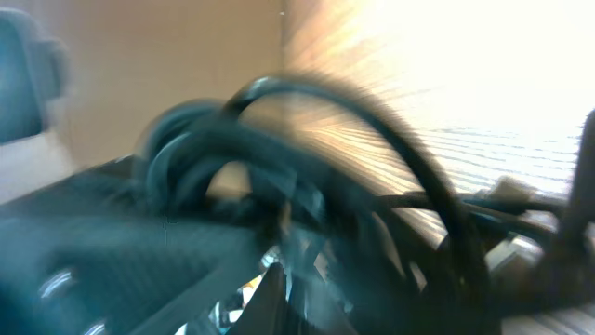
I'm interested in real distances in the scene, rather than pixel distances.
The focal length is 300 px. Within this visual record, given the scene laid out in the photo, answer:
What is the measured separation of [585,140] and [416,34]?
184 mm

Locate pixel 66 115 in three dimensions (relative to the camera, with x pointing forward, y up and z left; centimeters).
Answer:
(75.7, 13.0, 57.8)

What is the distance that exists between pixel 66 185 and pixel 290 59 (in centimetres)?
72.3

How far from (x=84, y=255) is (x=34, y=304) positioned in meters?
0.024

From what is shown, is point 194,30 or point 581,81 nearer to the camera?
point 581,81

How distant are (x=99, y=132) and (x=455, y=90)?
82.9cm

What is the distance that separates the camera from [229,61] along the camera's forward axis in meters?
0.810

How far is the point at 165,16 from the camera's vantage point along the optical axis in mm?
765

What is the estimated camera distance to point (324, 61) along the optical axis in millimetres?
542

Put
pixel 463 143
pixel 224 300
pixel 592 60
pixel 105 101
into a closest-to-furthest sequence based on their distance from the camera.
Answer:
pixel 224 300 < pixel 592 60 < pixel 463 143 < pixel 105 101

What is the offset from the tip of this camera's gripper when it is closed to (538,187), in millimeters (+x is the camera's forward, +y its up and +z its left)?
(98, 22, -158)

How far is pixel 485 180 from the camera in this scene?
23.1 cm

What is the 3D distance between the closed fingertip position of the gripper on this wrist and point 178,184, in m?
0.048

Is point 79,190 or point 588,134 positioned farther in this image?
point 588,134

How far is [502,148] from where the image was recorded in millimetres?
217

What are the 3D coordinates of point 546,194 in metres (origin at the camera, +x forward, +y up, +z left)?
(0.189, -0.017, -0.160)

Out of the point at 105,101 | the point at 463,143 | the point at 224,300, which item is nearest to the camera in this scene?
the point at 224,300

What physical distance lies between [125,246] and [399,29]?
0.343 m

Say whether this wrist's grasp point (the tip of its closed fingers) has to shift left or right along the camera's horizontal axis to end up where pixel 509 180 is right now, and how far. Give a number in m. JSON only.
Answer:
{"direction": "right", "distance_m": 0.153}

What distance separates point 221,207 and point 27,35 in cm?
9.5

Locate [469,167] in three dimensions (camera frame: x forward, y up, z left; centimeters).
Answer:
(24.6, -0.1, -14.4)

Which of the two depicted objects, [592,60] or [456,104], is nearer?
[592,60]

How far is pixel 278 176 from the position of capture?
0.069 metres

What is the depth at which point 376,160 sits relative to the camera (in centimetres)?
37.9

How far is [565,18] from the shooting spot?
0.176 meters

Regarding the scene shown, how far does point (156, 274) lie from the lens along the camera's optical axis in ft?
0.286
